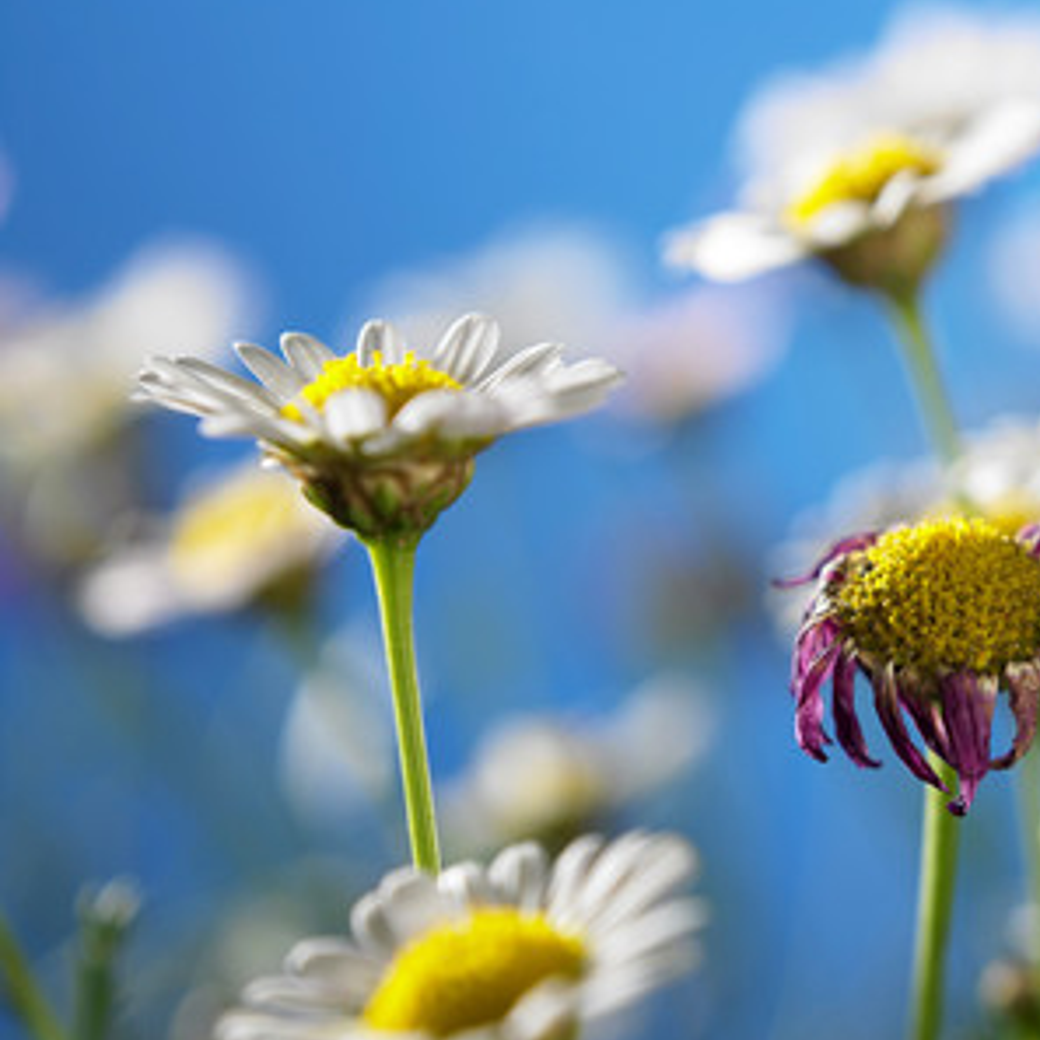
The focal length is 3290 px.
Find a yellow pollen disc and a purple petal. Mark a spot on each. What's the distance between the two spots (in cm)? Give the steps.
Yellow pollen disc: at (470, 971), depth ≈ 20.5 cm
Purple petal: at (968, 730), depth ≈ 21.9 cm
Gap across the image ≈ 3.5 cm
Depth gap = 21.9 − 20.5 = 1.4 cm
Straight-line distance = √(gap across the image² + depth gap²) = √(3.5² + 1.4²) = 3.8 cm
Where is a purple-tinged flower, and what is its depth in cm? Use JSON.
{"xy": [957, 639], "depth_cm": 22.0}
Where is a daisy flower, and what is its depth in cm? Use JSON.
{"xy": [474, 971], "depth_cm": 20.5}
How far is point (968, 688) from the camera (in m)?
0.220
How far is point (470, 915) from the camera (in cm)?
21.2
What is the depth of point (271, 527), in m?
0.341
